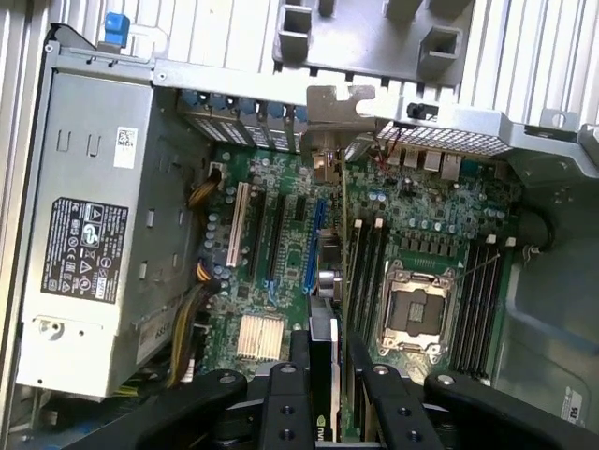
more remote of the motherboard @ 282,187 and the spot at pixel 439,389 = the motherboard @ 282,187
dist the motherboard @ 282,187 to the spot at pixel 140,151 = 166 mm
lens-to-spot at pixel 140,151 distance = 239 mm
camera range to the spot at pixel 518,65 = 396 mm
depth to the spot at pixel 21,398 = 261 mm
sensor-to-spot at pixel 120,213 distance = 240 mm
